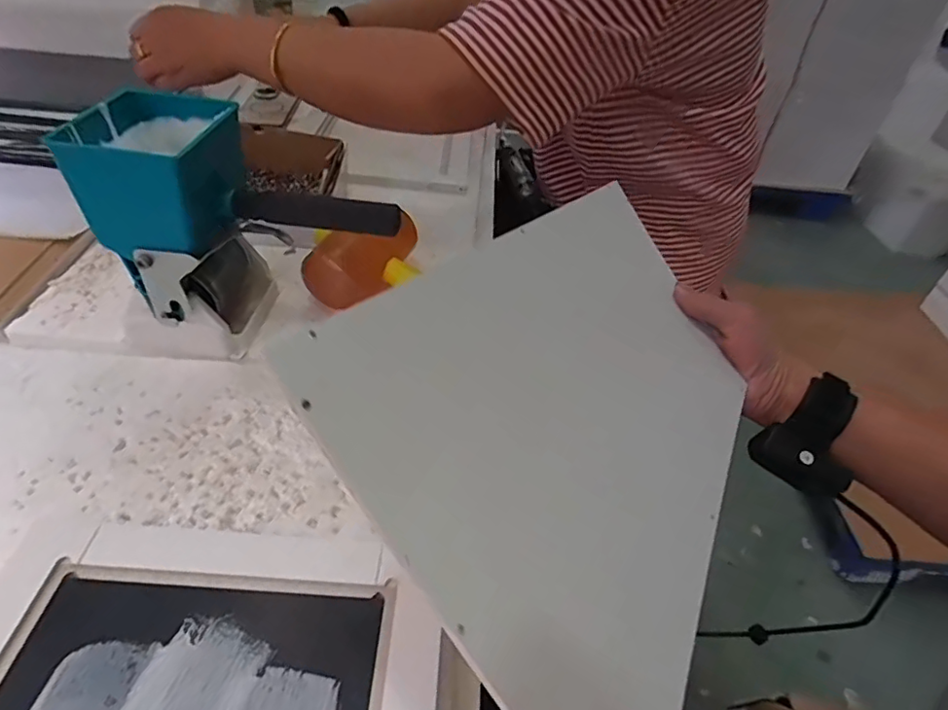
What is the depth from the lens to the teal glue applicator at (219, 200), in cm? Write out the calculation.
Opposite edges: (46, 137), (400, 227)
True span parallel to the image plane ≈ 30.2 cm
Span in pixels = √((400 - 46)² + (227 - 137)²) = 365 px
Focal length ≈ 560 px
Depth = focal length × true span / span in pixels = 560 × 30.2 / 365 = 46.3 cm
